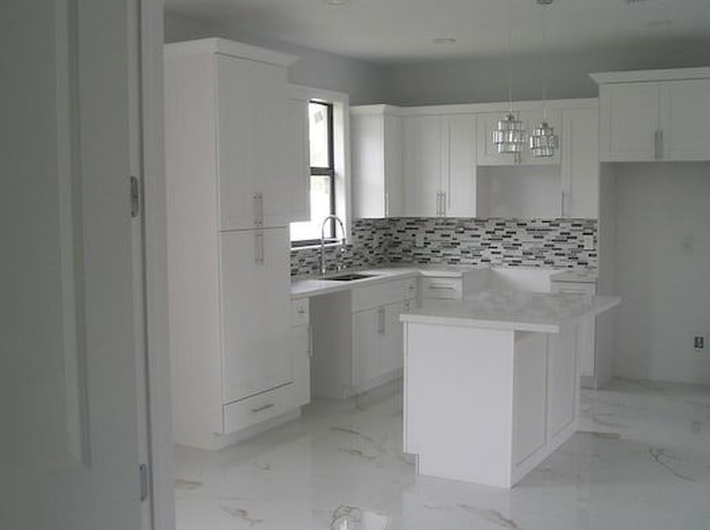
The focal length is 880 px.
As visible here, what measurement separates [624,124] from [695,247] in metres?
1.24

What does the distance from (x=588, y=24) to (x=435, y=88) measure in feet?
7.29

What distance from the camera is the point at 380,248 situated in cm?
840

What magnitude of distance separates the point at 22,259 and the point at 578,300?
428cm

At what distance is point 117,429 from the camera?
162cm

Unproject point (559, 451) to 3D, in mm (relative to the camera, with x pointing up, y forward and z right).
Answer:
(-1138, 5349, 1254)

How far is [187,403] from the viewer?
547 cm

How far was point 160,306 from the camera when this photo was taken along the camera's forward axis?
1740 millimetres

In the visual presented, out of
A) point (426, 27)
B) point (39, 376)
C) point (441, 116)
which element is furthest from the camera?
point (441, 116)

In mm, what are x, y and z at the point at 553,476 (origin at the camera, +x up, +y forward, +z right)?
(-1177, 4863, 1103)

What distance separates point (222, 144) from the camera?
17.2ft

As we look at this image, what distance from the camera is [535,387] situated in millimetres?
4929

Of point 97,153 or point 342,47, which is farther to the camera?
point 342,47

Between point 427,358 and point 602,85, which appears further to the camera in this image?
point 602,85

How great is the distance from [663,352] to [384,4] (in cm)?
386

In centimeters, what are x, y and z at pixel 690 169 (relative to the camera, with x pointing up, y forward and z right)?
(79, 720, 277)

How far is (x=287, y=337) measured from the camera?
19.4ft

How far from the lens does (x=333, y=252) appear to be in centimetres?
761

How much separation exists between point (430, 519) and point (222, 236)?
6.87ft

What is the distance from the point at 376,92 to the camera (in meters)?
8.36

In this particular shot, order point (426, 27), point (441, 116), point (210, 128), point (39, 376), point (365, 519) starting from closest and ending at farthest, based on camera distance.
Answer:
1. point (39, 376)
2. point (365, 519)
3. point (210, 128)
4. point (426, 27)
5. point (441, 116)

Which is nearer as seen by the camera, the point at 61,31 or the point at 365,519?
the point at 61,31

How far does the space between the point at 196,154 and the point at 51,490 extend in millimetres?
3979
